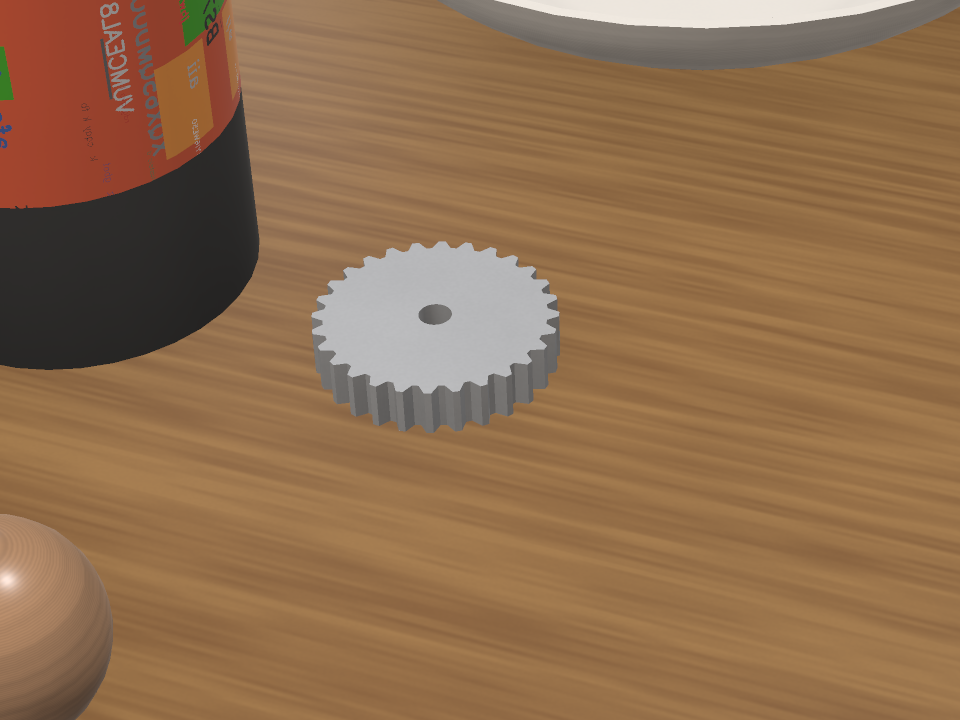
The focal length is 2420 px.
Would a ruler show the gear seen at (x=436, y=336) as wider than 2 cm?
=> yep
